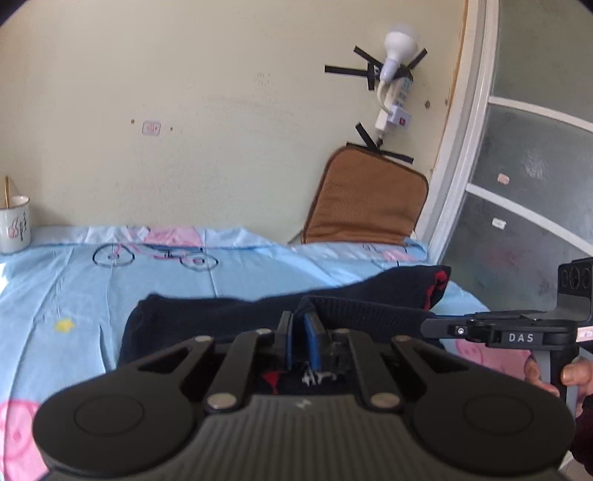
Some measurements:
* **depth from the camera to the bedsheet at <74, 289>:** 27.7 cm
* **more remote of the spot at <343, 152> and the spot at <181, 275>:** the spot at <343, 152>
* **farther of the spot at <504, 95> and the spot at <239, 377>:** the spot at <504, 95>
